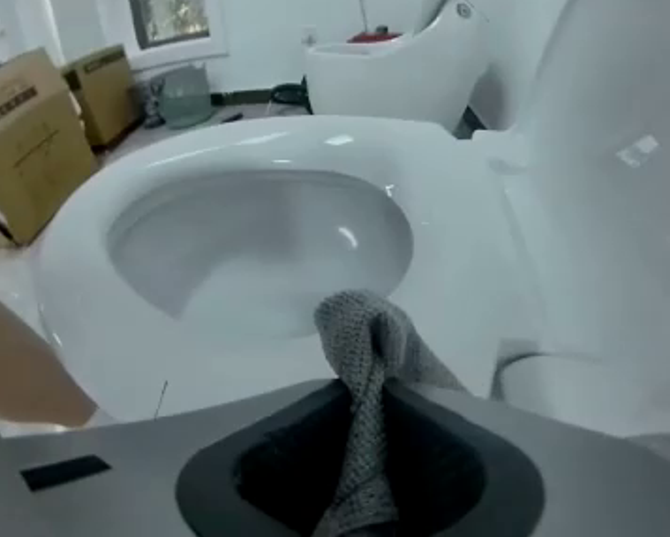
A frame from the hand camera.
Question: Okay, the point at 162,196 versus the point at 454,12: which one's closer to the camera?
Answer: point at 162,196

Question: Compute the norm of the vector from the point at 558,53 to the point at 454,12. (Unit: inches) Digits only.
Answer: 28.0

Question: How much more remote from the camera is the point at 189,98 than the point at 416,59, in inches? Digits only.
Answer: 29.4

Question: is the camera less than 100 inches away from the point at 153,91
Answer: Yes.

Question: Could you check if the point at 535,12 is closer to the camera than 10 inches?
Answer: No.

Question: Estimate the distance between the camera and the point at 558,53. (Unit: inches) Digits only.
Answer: 7.7

